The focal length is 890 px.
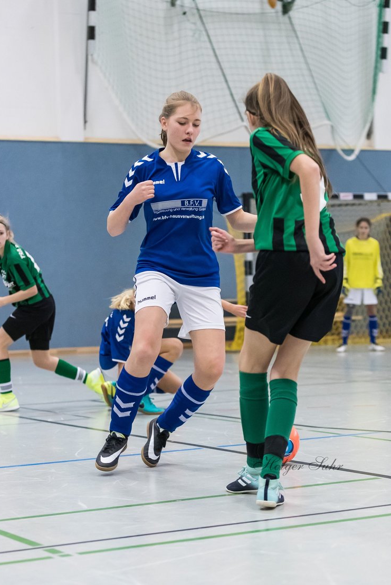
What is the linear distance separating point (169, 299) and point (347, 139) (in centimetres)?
1080

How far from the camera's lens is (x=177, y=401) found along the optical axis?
385cm

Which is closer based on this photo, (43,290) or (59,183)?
(43,290)

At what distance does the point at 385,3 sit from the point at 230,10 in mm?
2278

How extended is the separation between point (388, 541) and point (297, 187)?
1190 mm

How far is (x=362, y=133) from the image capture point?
13475 mm

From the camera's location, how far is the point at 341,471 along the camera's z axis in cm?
369

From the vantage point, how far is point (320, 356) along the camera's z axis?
11.0 metres

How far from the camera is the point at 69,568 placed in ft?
7.66

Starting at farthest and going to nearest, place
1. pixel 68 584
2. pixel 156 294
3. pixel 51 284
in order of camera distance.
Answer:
pixel 51 284
pixel 156 294
pixel 68 584

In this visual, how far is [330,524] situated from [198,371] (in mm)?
1108

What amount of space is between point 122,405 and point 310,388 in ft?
12.2

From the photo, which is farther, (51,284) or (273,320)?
(51,284)

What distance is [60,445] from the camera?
458 centimetres

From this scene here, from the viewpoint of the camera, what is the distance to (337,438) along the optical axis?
4592 millimetres

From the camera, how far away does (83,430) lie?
202 inches

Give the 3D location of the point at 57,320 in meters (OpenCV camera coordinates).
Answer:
(-1.94, 0.39, 12.52)

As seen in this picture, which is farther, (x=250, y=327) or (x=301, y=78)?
(x=301, y=78)

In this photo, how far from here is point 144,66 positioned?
12.5 meters

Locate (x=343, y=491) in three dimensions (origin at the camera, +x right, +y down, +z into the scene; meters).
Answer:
(0.55, 0.73, 3.29)

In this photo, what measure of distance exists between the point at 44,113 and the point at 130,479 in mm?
9581

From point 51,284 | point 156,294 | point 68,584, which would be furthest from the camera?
point 51,284

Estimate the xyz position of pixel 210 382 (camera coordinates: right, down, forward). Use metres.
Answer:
(0.06, 0.38, 3.78)
